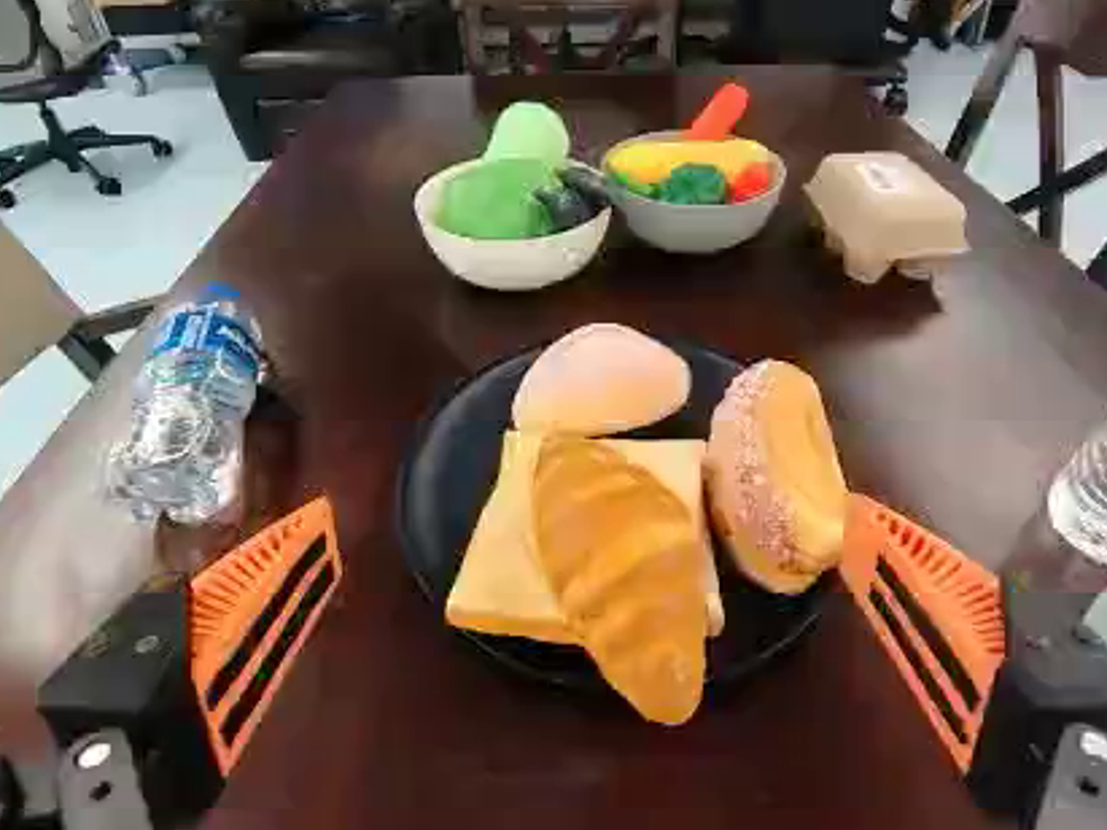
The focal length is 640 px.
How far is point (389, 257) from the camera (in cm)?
57.8
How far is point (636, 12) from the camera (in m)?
1.01
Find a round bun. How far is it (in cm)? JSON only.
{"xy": [774, 481], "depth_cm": 30.8}
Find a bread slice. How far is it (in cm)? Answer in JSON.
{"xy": [499, 596], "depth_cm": 28.2}
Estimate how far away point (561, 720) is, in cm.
27.7
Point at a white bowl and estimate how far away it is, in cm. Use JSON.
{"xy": [494, 265], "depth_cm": 49.5}
